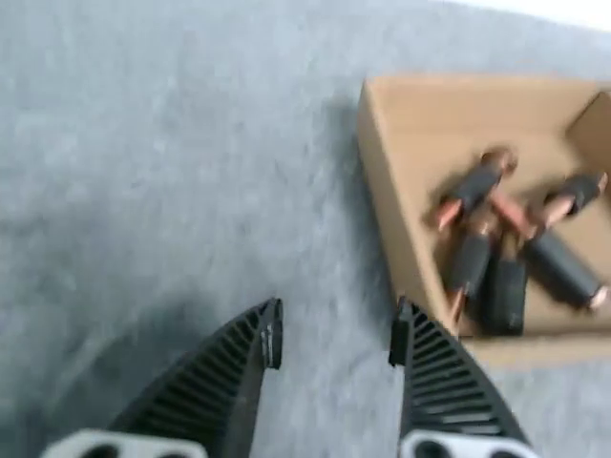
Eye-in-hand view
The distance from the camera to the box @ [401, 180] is 18.8 centimeters.
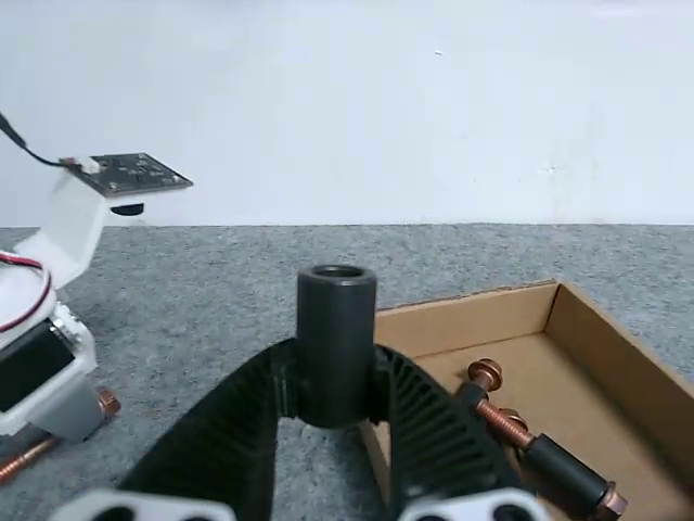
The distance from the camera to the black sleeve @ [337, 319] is 11.1 centimeters.
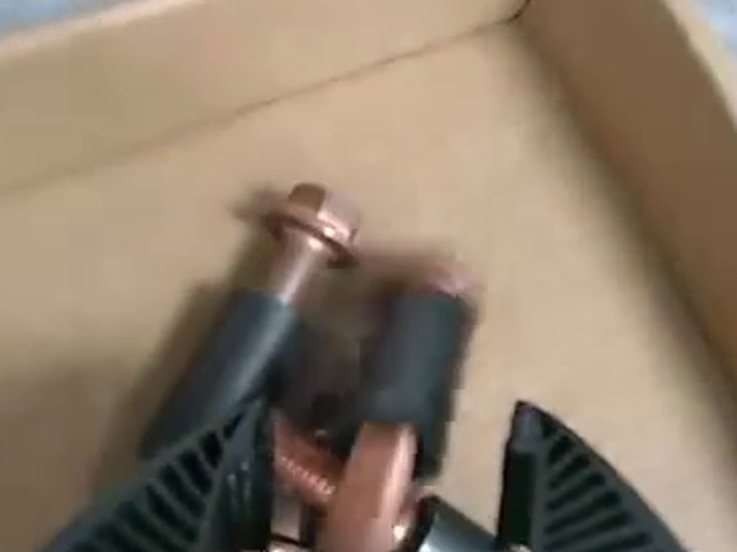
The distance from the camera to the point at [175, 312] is 17.7 centimeters.
